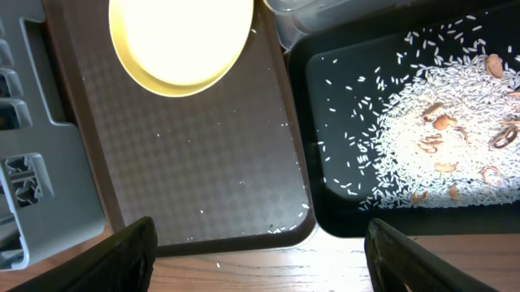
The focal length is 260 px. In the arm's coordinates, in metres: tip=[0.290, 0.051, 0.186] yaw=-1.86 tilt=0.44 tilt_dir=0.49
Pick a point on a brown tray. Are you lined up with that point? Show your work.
Brown tray: at (196, 156)
Spot straight below the gripper: (316, 157)
Error right in the picture: about -0.147 m
Error up in the picture: about -0.008 m
Picture right, in the arm's axes = (cos(yaw), sin(yaw)) = (cos(-1.86), sin(-1.86)) = (-0.285, -0.958)
Picture up, in the arm's axes = (-sin(yaw), cos(yaw)) = (0.958, -0.285)
Move = error right * picture right + error up * picture up = -0.147 * (-0.285, -0.958) + (-0.008) * (0.958, -0.285) = (0.034, 0.143) m
Target = tip + move = (0.290, 0.051) + (0.034, 0.143) = (0.324, 0.194) m
Length of the move = sqrt(0.034^2 + 0.143^2) = 0.147 m
Lined up (within 0.02 m)? 0.147 >= 0.02, so no
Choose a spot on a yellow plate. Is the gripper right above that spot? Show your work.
Yellow plate: at (179, 37)
Spot straight below the gripper: (316, 157)
Error right in the picture: about -0.162 m
Error up in the picture: about 0.134 m
Picture right, in the arm's axes = (cos(yaw), sin(yaw)) = (cos(-1.86), sin(-1.86)) = (-0.285, -0.958)
Picture up, in the arm's axes = (-sin(yaw), cos(yaw)) = (0.958, -0.285)
Move = error right * picture right + error up * picture up = -0.162 * (-0.285, -0.958) + 0.134 * (0.958, -0.285) = (0.175, 0.117) m
Target = tip + move = (0.290, 0.051) + (0.175, 0.117) = (0.465, 0.168) m
Length of the move = sqrt(0.175^2 + 0.117^2) = 0.211 m
Lined up (within 0.02 m)? 0.211 >= 0.02, so no
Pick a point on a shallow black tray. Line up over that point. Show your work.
Shallow black tray: at (363, 43)
Spot straight below the gripper: (316, 157)
Error right in the picture: about 0.041 m
Error up in the picture: about 0.112 m
Picture right, in the arm's axes = (cos(yaw), sin(yaw)) = (cos(-1.86), sin(-1.86)) = (-0.285, -0.958)
Picture up, in the arm's axes = (-sin(yaw), cos(yaw)) = (0.958, -0.285)
Move = error right * picture right + error up * picture up = 0.041 * (-0.285, -0.958) + 0.112 * (0.958, -0.285) = (0.096, -0.071) m
Target = tip + move = (0.290, 0.051) + (0.096, -0.071) = (0.386, -0.020) m
Length of the move = sqrt(0.096^2 + (-0.071)^2) = 0.119 m
Lined up to begin with (within 0.02 m)? 0.119 >= 0.02, so no
